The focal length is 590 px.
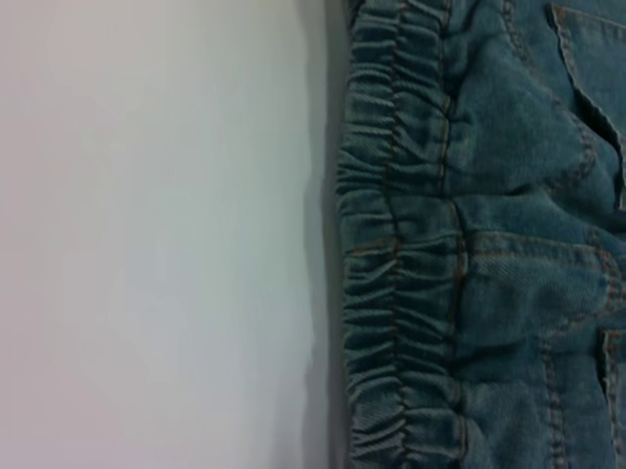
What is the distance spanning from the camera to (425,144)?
21.9cm

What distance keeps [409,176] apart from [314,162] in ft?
0.117

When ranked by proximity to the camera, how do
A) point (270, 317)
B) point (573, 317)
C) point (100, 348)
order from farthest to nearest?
point (573, 317), point (270, 317), point (100, 348)

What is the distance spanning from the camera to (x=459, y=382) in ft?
0.688

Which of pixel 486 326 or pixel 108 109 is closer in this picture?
pixel 108 109

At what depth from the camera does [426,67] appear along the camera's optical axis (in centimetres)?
22.6

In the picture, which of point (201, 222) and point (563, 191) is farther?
point (563, 191)

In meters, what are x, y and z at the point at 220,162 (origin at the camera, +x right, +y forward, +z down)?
(-0.027, 0.188, -0.024)

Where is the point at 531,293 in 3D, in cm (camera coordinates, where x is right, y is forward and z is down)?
(8.3, 22.0, 2.1)

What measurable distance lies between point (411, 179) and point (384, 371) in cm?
6.9

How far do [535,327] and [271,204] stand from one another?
0.367ft

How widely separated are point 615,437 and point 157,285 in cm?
20.5

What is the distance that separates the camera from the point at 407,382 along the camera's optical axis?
0.200 m

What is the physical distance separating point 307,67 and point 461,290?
9.6 centimetres

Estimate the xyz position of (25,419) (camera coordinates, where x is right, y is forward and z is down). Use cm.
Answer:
(-6.8, 14.7, 4.5)

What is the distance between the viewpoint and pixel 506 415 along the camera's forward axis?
217 mm

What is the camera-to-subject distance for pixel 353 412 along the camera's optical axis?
19.3 centimetres

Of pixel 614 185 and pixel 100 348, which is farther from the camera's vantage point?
pixel 614 185

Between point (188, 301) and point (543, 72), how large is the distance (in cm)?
19.2

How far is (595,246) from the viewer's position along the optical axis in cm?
24.5

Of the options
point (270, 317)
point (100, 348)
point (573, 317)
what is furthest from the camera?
point (573, 317)

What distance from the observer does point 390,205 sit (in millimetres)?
209

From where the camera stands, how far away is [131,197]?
17.1 cm
